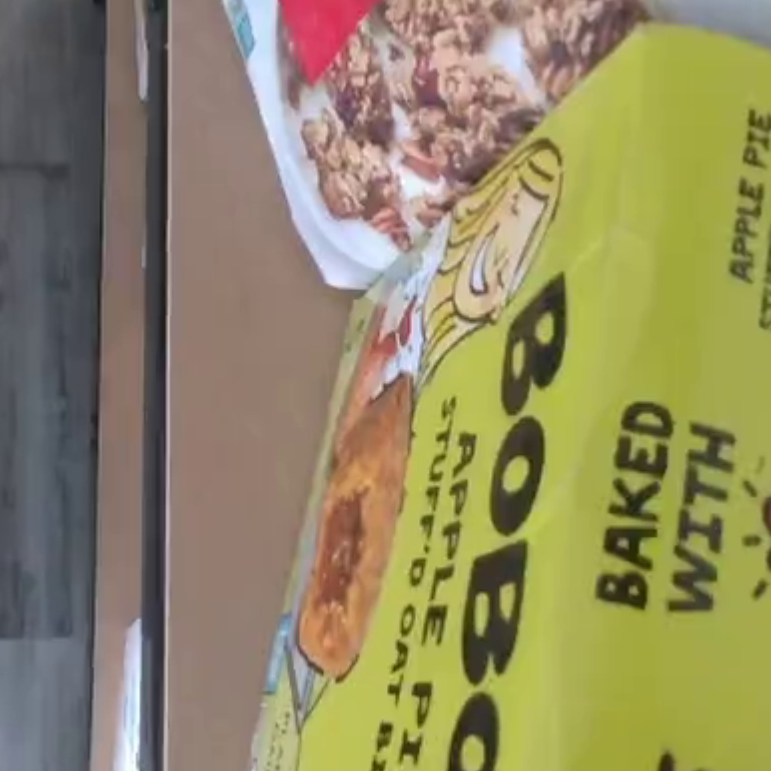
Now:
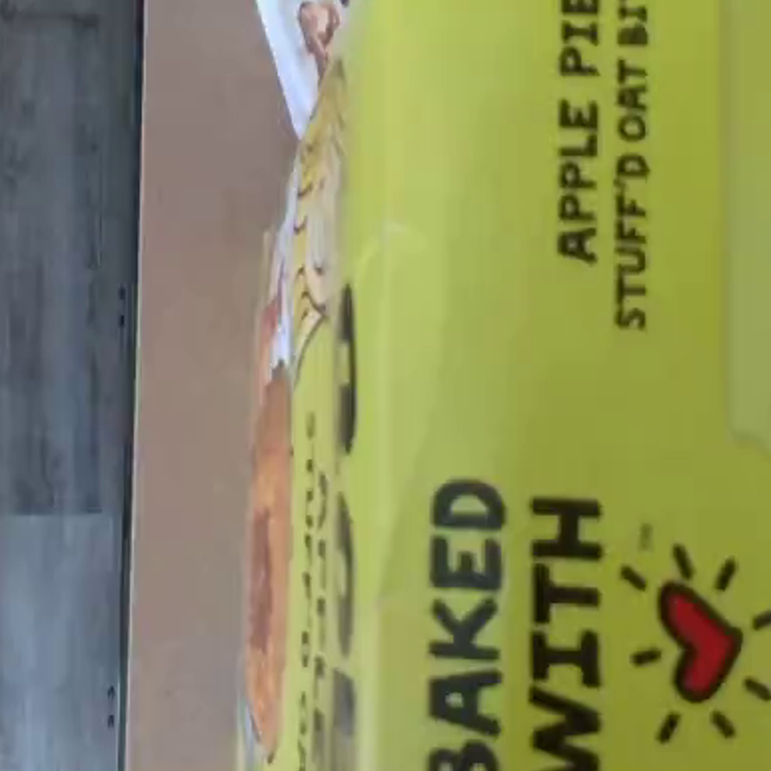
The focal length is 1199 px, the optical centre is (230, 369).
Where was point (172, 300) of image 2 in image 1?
[197, 365]
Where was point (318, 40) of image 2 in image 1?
[319, 150]
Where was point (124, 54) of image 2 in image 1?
[93, 201]
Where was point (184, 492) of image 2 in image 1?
[211, 526]
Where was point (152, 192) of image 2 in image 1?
[178, 277]
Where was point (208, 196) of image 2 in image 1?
[225, 280]
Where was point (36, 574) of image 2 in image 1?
[8, 698]
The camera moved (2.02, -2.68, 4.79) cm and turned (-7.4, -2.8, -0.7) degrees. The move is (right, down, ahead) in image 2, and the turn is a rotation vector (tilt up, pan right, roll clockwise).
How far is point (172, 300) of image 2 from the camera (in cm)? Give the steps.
Same point in image 1: (197, 365)
Lens distortion: small
Corrected for the turn = (197, 365) rotated by (7.4, 2.8, 0.7) degrees = (257, 209)
Parallax in y = 209 − 300 = -91 px
Pixels from centre = 209 − 369 = -160 px
Depth = (focal length × move down − pixels from centre × move ahead) / parallax = (1199 × (-2.68) − (-160) × 4.79) / (-91) = (-3213.32 − (-766.4)) / (-91) = -2446.92 / (-91) = 26.9 cm
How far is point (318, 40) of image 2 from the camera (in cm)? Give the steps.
Same point in image 1: (319, 150)
Lens distortion: small
Corrected for the turn = (319, 150) rotated by (7.4, 2.8, 0.7) degrees = (386, -15)
Parallax in x = 386 − 318 = 68 px
Pixels from centre = 386 − 230 = 156 px
Depth = (focal length × move right − pixels from centre × move ahead) / parallax = (1199 × 2.02 − 156 × 4.79) / 68 = (2421.98 − 747.24) / 68 = 1674.74 / 68 = 24.6 cm
